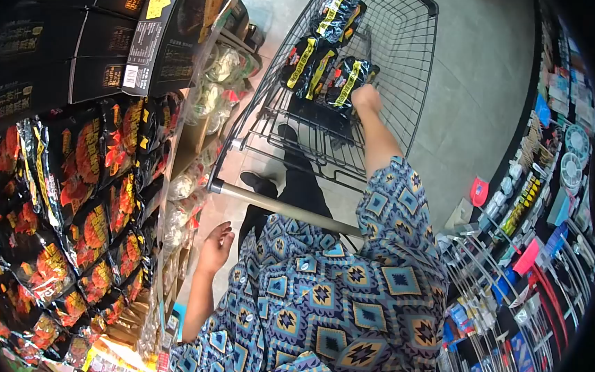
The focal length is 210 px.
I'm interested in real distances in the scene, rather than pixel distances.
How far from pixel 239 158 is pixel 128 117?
1.069m

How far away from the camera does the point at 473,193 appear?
149.6 cm

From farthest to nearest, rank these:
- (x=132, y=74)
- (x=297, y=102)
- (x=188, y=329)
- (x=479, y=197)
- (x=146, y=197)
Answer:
(x=479, y=197)
(x=297, y=102)
(x=146, y=197)
(x=188, y=329)
(x=132, y=74)

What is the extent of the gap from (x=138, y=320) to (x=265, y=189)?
1.005 m

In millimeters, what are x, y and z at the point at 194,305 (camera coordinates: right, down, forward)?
(-237, 281, 400)

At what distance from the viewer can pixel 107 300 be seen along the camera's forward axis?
0.409 meters

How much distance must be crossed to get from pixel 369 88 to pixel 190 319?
753 mm

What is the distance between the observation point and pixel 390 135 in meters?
0.441

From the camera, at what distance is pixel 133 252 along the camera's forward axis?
49.9 centimetres

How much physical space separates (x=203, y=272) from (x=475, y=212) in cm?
242.2

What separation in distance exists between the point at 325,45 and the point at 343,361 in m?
0.696

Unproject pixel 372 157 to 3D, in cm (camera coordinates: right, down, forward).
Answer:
(16.0, -6.1, 43.3)

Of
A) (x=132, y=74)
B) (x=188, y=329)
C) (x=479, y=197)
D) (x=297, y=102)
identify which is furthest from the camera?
(x=479, y=197)

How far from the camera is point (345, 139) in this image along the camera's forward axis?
0.605 m

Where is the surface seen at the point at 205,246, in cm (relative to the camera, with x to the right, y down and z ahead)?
(-22.2, 14.9, 47.3)

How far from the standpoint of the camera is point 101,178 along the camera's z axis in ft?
0.938

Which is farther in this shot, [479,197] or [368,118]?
[479,197]

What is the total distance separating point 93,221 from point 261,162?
44.72 inches

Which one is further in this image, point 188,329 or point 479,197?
point 479,197

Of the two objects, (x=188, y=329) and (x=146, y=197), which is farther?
(x=146, y=197)

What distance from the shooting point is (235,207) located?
1575 mm

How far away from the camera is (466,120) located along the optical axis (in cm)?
125.3

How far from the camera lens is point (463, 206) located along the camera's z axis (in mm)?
1624
